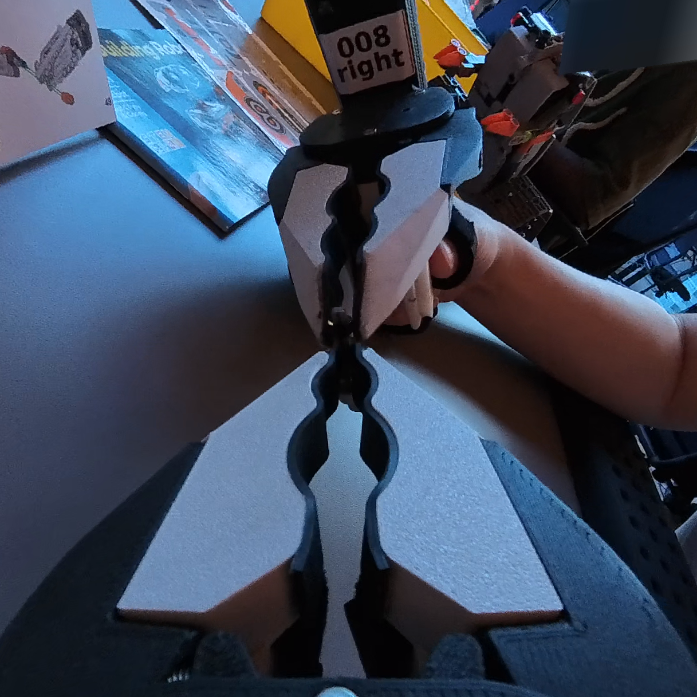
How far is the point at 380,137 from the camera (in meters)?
0.209

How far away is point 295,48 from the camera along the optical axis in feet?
1.562

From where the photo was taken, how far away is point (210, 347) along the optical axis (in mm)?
188

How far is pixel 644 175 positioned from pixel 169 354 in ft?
3.587

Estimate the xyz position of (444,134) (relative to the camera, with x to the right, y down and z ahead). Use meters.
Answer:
(0.040, -0.086, 0.200)

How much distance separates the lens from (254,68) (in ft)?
1.244

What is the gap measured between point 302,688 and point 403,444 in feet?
0.167

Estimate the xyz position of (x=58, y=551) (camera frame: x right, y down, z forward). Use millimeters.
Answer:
(-75, 53, 114)

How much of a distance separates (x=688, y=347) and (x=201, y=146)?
1.252 ft

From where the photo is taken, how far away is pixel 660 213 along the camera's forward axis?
120.5cm

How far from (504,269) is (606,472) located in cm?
16.1

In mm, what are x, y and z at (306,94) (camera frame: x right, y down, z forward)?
(-36, -213, 422)

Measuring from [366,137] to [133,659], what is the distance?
0.672 ft

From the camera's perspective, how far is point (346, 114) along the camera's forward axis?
23.7 cm

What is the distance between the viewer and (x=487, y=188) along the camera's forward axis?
0.394 meters

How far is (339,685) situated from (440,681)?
0.013 metres

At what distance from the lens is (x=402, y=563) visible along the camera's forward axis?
67 mm

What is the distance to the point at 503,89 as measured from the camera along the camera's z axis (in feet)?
1.155
